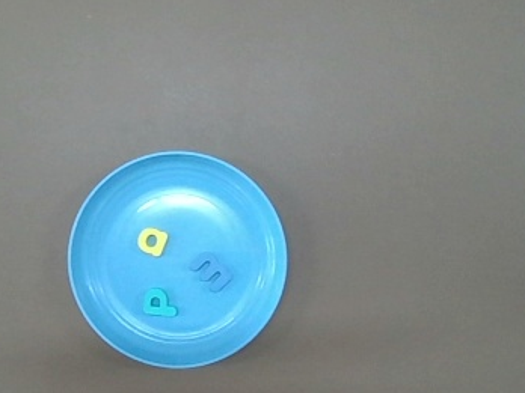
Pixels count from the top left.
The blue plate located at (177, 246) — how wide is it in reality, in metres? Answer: 0.198 meters
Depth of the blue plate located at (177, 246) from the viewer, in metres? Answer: 0.550 meters
